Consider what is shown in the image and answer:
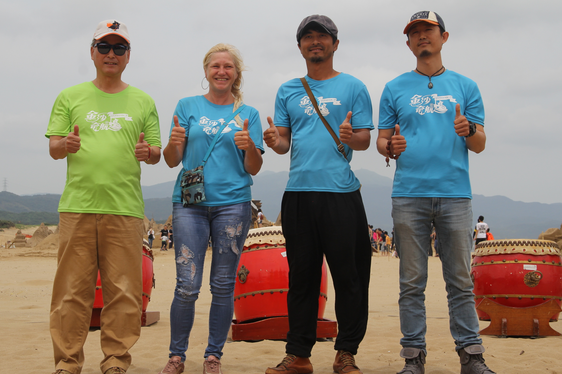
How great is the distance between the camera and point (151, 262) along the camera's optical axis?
641cm

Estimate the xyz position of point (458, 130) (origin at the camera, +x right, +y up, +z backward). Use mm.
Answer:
(1176, 373, -3507)

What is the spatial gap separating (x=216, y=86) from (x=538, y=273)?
4031mm

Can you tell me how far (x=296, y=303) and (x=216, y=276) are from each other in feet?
2.01

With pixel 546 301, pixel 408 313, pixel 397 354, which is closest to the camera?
pixel 408 313

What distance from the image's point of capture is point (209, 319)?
150 inches

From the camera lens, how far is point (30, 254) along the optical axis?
22.0m

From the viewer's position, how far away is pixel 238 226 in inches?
150

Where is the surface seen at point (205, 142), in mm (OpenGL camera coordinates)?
(-559, 327, -3840)

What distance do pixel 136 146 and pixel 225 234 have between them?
2.90ft

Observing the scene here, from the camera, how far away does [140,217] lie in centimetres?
377

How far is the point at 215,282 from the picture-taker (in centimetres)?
381

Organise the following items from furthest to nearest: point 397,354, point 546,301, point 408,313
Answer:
point 546,301 > point 397,354 > point 408,313

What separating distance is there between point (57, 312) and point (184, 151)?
1.45m

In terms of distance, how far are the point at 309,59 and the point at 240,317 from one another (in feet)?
9.35

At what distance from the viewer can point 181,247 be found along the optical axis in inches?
147

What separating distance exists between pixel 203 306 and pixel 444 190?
5.73m

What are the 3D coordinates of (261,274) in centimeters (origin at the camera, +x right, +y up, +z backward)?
(-20, -88, -526)

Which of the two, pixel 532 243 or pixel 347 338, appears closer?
pixel 347 338

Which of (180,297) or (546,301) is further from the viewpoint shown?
(546,301)

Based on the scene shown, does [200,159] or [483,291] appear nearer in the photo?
[200,159]

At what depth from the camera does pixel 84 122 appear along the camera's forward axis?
3.70 m

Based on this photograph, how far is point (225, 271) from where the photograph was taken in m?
3.80
